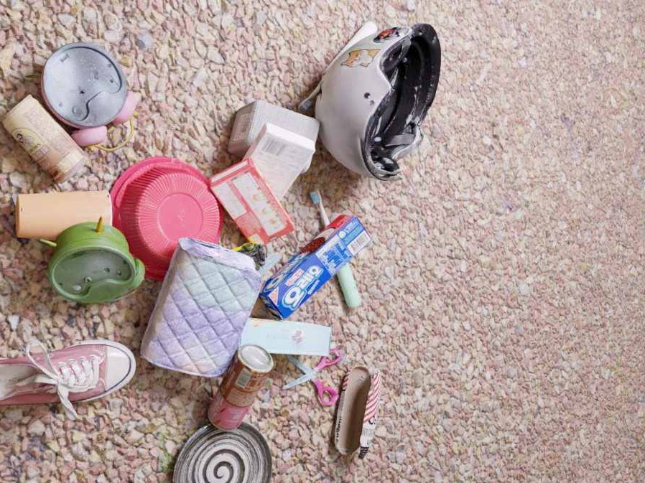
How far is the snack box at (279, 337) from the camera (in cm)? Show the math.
Edge pixels: (241, 334), (330, 342)
Real size across the view ≈ 14.6 cm
Size in the image = √((330 - 241)² + (342 - 334)²) = 89 px
Focal length ≈ 660 px
Depth = focal length · real size / size in the image = 660 · 14.6 / 89 = 108.3 cm
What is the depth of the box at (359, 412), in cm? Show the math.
Edge pixels: (362, 365), (348, 454)
Real size across the view ≈ 16.1 cm
Size in the image = √((362 - 348)² + (454 - 365)²) = 90 px
Depth = focal length · real size / size in the image = 660 · 16.1 / 90 = 118.1 cm
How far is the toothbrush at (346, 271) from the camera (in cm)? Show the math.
Edge pixels: (316, 190), (355, 308)
Real size across the view ≈ 21.9 cm
Size in the image = √((355 - 316)² + (308 - 190)²) = 124 px
Depth = focal length · real size / size in the image = 660 · 21.9 / 124 = 116.6 cm
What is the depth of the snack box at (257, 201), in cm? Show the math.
Edge pixels: (228, 168), (273, 238)
Real size across the view ≈ 13.0 cm
Size in the image = √((273 - 228)² + (238 - 168)²) = 83 px
Depth = focal length · real size / size in the image = 660 · 13.0 / 83 = 103.4 cm
